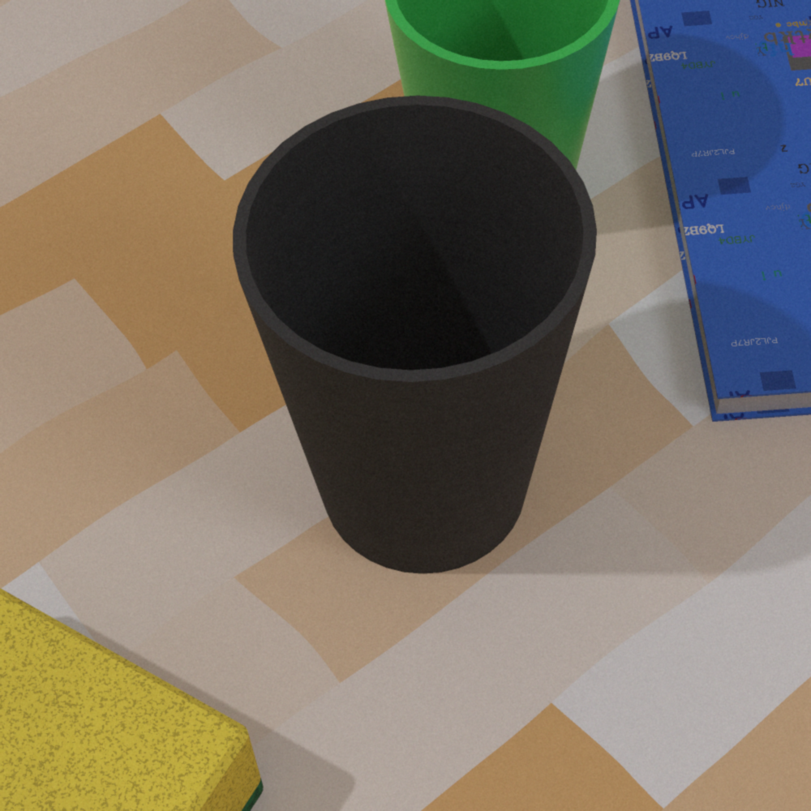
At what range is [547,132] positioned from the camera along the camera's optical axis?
472mm

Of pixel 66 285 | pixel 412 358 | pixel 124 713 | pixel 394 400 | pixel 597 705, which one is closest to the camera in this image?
pixel 394 400

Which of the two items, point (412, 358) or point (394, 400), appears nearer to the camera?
point (394, 400)

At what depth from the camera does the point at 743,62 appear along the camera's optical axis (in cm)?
54.2

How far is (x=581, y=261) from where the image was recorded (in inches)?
14.75

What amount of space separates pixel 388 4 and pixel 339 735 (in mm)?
195

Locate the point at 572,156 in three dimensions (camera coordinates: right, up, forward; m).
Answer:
(0.049, 0.073, 0.496)

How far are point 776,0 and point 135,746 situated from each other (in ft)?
1.070

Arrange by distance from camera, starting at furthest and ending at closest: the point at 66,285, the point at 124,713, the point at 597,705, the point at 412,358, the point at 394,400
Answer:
the point at 66,285 > the point at 412,358 > the point at 597,705 > the point at 124,713 > the point at 394,400

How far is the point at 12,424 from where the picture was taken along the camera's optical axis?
1.609ft

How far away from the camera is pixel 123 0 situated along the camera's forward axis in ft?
1.917

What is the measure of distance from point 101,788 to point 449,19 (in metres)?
0.246

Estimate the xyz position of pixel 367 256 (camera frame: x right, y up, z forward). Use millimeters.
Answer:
(-10, 39, 438)

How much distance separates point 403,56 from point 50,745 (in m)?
0.205

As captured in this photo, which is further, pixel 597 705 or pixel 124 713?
pixel 597 705

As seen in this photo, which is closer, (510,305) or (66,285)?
(510,305)

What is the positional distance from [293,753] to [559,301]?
134 millimetres

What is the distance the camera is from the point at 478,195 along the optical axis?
42.0 cm

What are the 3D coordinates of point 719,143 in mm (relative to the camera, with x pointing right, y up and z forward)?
(98, 81, 524)

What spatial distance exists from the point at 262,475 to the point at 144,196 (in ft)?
0.367

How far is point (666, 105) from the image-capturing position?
0.533 m

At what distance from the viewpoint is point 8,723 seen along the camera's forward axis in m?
0.399

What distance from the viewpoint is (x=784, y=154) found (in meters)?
0.521
